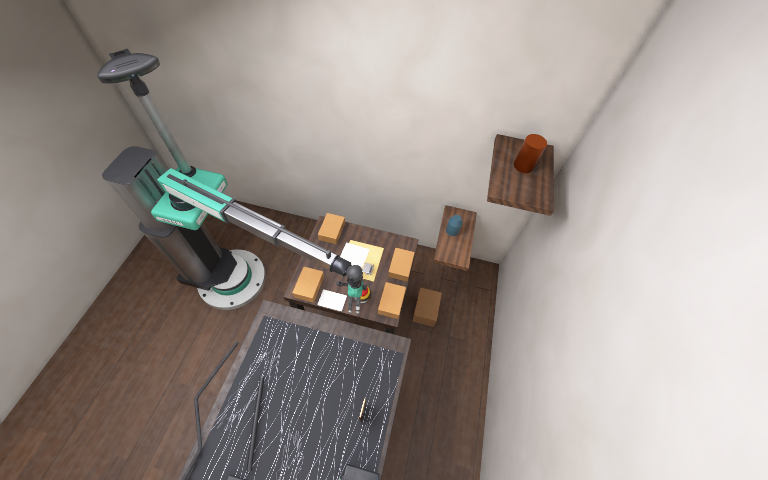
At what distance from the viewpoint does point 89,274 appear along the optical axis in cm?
248.6

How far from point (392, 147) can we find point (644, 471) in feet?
5.974

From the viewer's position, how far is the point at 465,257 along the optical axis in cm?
227.4

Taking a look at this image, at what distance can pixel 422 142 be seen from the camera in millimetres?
2104

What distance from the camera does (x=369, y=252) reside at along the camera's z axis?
2040 mm

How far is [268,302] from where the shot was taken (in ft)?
6.088

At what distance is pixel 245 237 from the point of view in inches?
115.33

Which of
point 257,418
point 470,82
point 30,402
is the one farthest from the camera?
point 30,402

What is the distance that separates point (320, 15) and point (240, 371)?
1670mm

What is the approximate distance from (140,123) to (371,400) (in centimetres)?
249.8

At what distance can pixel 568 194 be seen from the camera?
1.808m

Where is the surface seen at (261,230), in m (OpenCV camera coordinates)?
(-0.557, -0.043, 1.647)

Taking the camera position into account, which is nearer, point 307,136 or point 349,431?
point 349,431

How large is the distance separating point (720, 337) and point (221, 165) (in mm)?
2906

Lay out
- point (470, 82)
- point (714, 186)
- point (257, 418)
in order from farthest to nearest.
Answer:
point (470, 82) → point (257, 418) → point (714, 186)

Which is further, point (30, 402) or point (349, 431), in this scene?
point (30, 402)

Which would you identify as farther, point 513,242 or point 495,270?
point 495,270

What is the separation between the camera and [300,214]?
3.054 meters

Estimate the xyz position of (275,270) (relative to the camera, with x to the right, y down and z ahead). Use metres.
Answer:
(-0.833, 0.234, 2.781)

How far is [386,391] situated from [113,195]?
7.593ft

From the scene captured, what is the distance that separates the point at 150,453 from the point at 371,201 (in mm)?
2055

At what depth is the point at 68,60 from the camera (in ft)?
6.649

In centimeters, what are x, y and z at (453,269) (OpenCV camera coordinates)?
(54.9, 23.3, 286.5)
